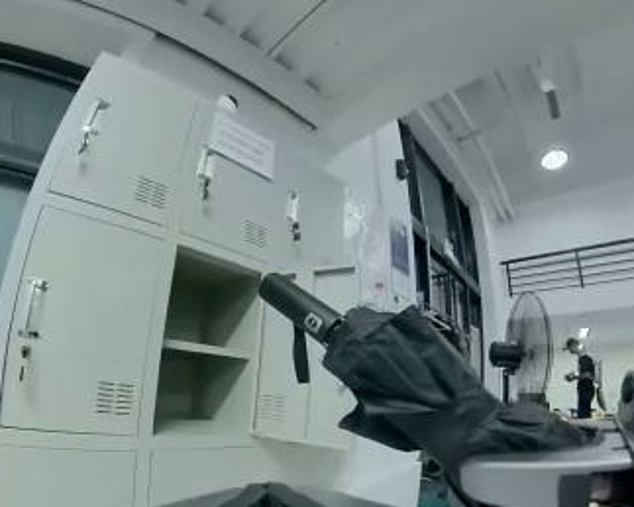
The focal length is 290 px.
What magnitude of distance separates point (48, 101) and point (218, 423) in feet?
5.603

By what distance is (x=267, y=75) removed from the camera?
1.687 meters

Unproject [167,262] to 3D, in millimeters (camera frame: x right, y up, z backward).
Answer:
(-312, -9, -579)

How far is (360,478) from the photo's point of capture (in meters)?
0.824

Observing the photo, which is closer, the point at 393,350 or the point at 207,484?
the point at 393,350

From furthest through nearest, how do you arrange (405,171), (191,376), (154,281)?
(405,171) → (191,376) → (154,281)

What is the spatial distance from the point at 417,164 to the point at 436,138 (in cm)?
62.4

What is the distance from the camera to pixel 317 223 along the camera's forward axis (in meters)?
0.994

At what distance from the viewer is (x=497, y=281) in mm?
5582

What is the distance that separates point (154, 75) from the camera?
70.0 centimetres

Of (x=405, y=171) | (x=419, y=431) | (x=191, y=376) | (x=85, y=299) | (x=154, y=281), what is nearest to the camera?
(x=419, y=431)

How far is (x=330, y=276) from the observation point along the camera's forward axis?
70.8cm

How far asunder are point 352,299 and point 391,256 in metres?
1.641

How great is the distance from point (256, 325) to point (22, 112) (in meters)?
1.533

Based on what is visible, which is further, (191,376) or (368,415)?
(191,376)

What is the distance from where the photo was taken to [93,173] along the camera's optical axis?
0.511 m

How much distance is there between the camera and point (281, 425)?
0.592 meters

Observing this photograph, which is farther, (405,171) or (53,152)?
(405,171)

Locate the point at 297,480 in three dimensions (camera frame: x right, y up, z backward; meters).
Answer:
(-0.031, -0.600, -0.644)

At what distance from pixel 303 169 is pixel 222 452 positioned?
2.907 ft

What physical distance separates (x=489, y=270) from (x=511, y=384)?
4402 millimetres

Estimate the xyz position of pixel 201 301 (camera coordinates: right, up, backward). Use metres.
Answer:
(-0.415, -0.164, -1.002)

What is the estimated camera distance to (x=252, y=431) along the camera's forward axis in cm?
60.0
